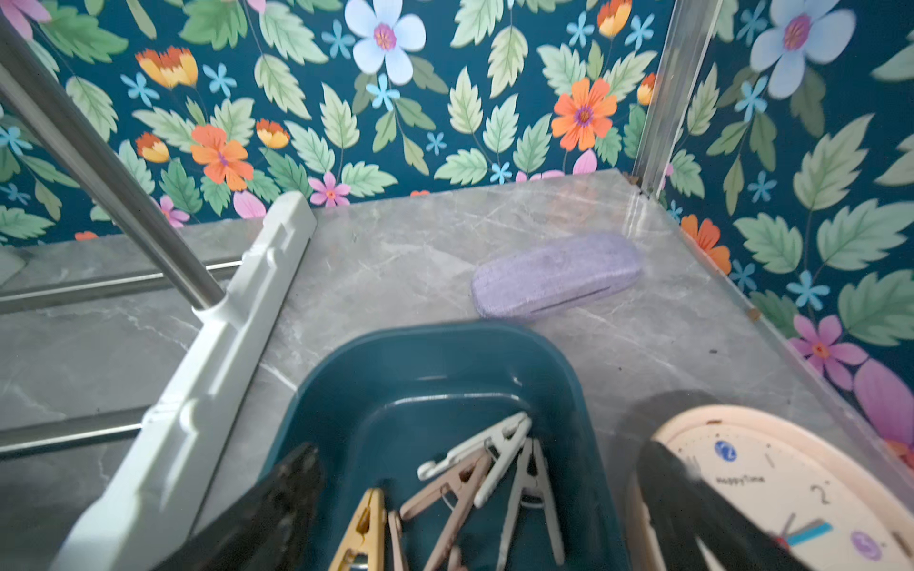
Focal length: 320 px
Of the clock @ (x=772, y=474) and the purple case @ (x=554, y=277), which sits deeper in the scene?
the purple case
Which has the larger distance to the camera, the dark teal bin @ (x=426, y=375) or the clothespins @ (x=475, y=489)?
the dark teal bin
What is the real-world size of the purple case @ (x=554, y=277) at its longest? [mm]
154 mm
